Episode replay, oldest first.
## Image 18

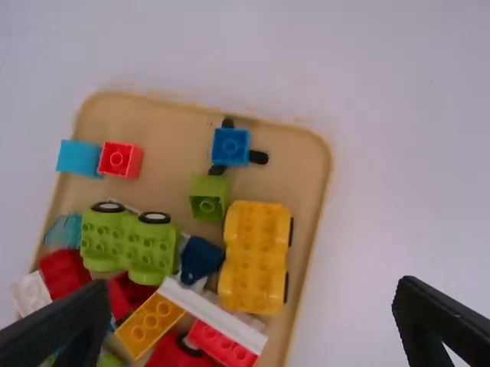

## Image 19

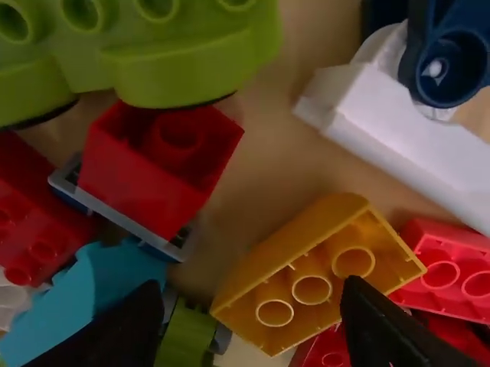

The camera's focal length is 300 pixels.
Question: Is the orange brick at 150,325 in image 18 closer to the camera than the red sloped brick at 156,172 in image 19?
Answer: No.

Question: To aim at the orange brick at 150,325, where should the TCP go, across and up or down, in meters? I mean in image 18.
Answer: 0.090 m to the left; 0.155 m down.

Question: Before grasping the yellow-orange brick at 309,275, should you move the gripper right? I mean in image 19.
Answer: Yes.

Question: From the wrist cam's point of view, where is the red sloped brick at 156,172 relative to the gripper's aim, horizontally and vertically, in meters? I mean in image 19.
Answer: 0.024 m to the left; 0.043 m up.

